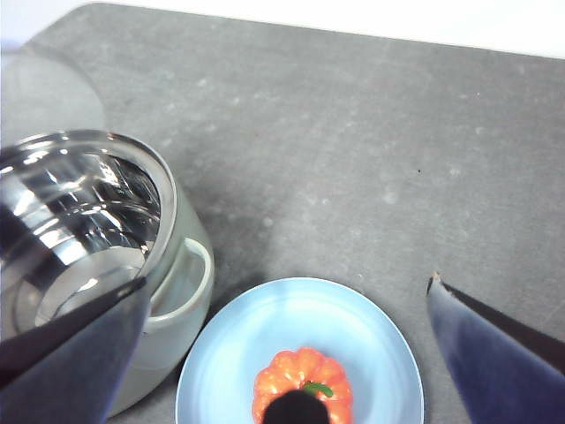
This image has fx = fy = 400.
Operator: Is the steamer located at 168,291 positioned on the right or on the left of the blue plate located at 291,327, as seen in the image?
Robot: left
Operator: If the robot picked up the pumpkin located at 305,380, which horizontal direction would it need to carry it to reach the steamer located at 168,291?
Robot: left
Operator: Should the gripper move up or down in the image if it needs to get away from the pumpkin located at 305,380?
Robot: up
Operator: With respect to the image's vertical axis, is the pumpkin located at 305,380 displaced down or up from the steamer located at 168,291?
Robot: down
